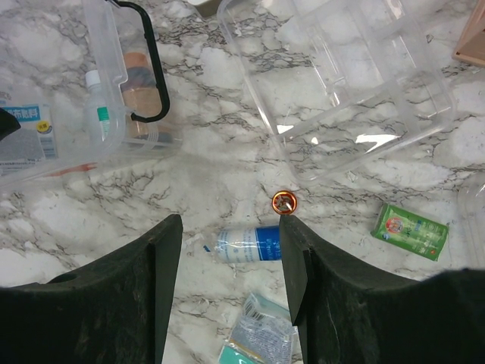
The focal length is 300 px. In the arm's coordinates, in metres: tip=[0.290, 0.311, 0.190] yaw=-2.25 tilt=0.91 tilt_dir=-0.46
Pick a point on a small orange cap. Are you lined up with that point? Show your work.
Small orange cap: pixel (284, 202)
Going straight down, the gripper lands at: (277, 201)
Gap right in the picture ~ 0.008 m
Gap up in the picture ~ 0.000 m
Picture right, in the arm's axes = (cos(yaw), sin(yaw)) = (cos(-2.25), sin(-2.25)) = (-0.628, -0.778)
Picture up, in the arm's axes = (-sin(yaw), cos(yaw)) = (0.778, -0.628)
Move = gap right * picture right + gap up * picture up = 0.008 * (-0.628, -0.778) + 0.000 * (0.778, -0.628) = (-0.005, -0.006) m
Target = tip + move = (0.290, 0.311) + (-0.005, -0.006) = (0.285, 0.305) m
Distance to move = sqrt((-0.005)**2 + (-0.006)**2) = 0.008 m
Lined up (within 0.02 m)? 0.008 < 0.02, so yes
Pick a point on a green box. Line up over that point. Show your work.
Green box: pixel (409, 230)
Going straight down, the gripper lands at: (277, 201)
Gap right in the picture ~ 0.122 m
Gap up in the picture ~ -0.024 m
Picture right, in the arm's axes = (cos(yaw), sin(yaw)) = (cos(-2.25), sin(-2.25)) = (-0.628, -0.778)
Picture up, in the arm's axes = (-sin(yaw), cos(yaw)) = (0.778, -0.628)
Move = gap right * picture right + gap up * picture up = 0.122 * (-0.628, -0.778) + (-0.024) * (0.778, -0.628) = (-0.095, -0.080) m
Target = tip + move = (0.290, 0.311) + (-0.095, -0.080) = (0.195, 0.231) m
Distance to move = sqrt((-0.095)**2 + (-0.080)**2) = 0.124 m
Lined up to begin with (within 0.02 m)? 0.124 >= 0.02, so no
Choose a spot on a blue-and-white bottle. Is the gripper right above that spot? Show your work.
Blue-and-white bottle: pixel (250, 243)
Going straight down, the gripper lands at: (277, 201)
Gap right in the picture ~ -0.023 m
Gap up in the picture ~ -0.039 m
Picture right, in the arm's axes = (cos(yaw), sin(yaw)) = (cos(-2.25), sin(-2.25)) = (-0.628, -0.778)
Picture up, in the arm's axes = (-sin(yaw), cos(yaw)) = (0.778, -0.628)
Move = gap right * picture right + gap up * picture up = -0.023 * (-0.628, -0.778) + (-0.039) * (0.778, -0.628) = (-0.016, 0.042) m
Target = tip + move = (0.290, 0.311) + (-0.016, 0.042) = (0.274, 0.353) m
Distance to move = sqrt((-0.016)**2 + 0.042**2) = 0.045 m
Lined up (within 0.02 m)? 0.045 >= 0.02, so no
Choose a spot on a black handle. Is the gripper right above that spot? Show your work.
Black handle: pixel (154, 57)
Going straight down, the gripper lands at: (277, 201)
Gap right in the picture ~ -0.101 m
Gap up in the picture ~ 0.133 m
Picture right, in the arm's axes = (cos(yaw), sin(yaw)) = (cos(-2.25), sin(-2.25)) = (-0.628, -0.778)
Picture up, in the arm's axes = (-sin(yaw), cos(yaw)) = (0.778, -0.628)
Move = gap right * picture right + gap up * picture up = -0.101 * (-0.628, -0.778) + 0.133 * (0.778, -0.628) = (0.167, -0.005) m
Target = tip + move = (0.290, 0.311) + (0.167, -0.005) = (0.457, 0.306) m
Distance to move = sqrt(0.167**2 + (-0.005)**2) = 0.167 m
Lined up (within 0.02 m)? 0.167 >= 0.02, so no
